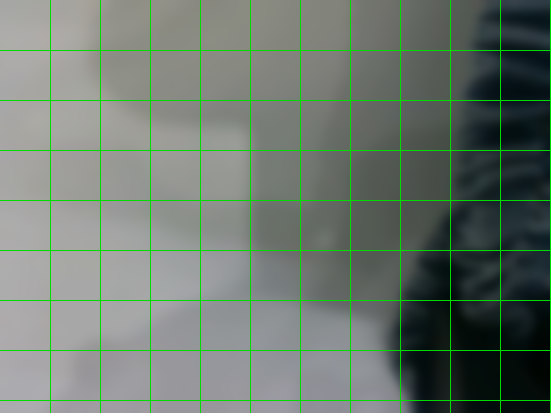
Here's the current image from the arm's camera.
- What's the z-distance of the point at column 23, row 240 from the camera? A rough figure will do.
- ~12 centimetres
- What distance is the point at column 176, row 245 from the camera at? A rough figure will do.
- ~13 centimetres
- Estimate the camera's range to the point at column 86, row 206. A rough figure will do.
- ~12 centimetres
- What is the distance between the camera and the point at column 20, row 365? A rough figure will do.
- ~13 centimetres
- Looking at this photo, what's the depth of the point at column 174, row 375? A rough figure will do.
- ~13 centimetres
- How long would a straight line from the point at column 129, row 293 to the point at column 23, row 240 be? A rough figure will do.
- ~3 centimetres
